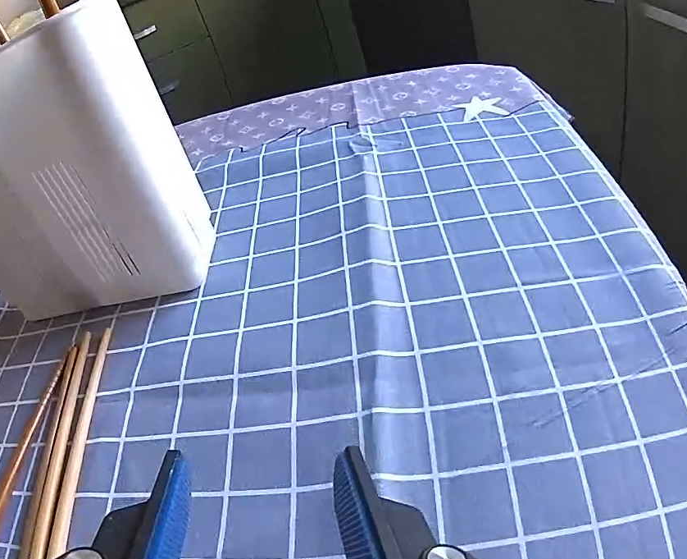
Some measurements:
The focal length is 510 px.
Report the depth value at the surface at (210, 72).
The camera is 161.2 centimeters from the surface at (210, 72).

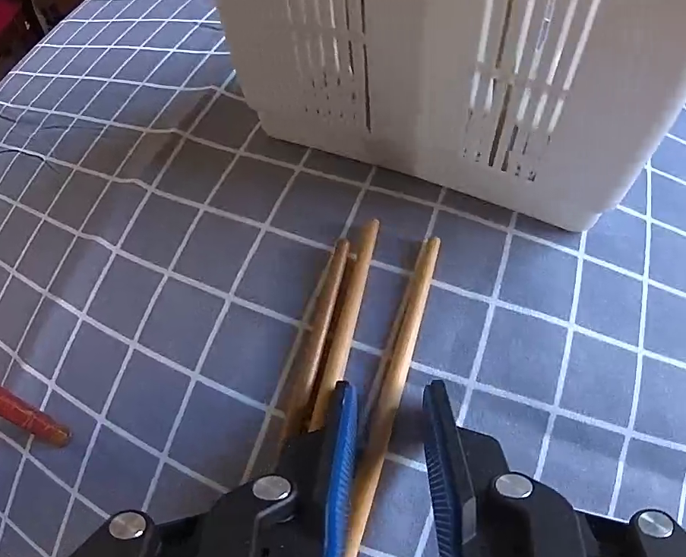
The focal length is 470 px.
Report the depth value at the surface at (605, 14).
The camera is 7.4 centimeters from the surface at (605, 14).

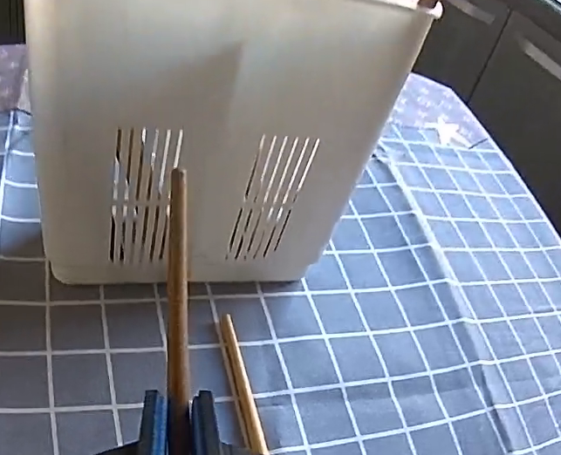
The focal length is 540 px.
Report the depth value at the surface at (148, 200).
The camera is 21.0 centimeters from the surface at (148, 200).

